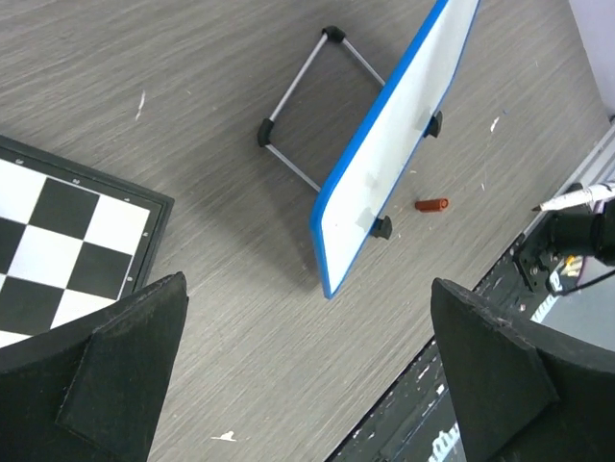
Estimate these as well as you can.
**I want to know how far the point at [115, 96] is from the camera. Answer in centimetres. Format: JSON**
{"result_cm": 32.9}

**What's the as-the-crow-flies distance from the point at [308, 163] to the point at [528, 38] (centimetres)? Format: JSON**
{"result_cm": 42.7}

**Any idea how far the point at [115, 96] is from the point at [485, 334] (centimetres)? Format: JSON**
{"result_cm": 32.8}

